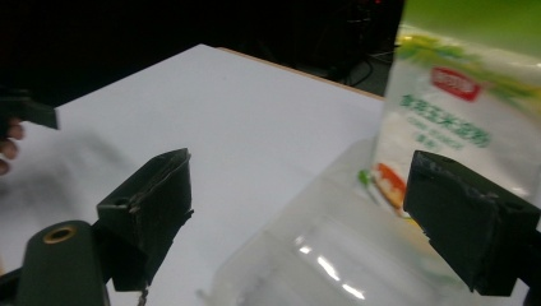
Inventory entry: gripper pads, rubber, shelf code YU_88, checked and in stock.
distance camera point (371, 72)
Report lengths in mm. A rough figure will do.
1738 millimetres

Note to self: check how much farther the spot at (331, 254) is from the camera than the bag at (459, 109). Report lengths in mm. A rough figure will do.
69 millimetres

Please give distance of the bag at (459, 109) from point (350, 200). Report lengths in mm. A rough figure will do.
111 millimetres

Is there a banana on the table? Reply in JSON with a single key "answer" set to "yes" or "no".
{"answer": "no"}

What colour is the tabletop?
The tabletop is white.

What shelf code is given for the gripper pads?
The shelf code for the gripper pads is YU_88.

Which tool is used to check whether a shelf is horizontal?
A spirit level

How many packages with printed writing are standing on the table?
There is one package with printed writing.

Tell me which of point (292, 269) and point (106, 177) sits nearer to the lens.
point (292, 269)

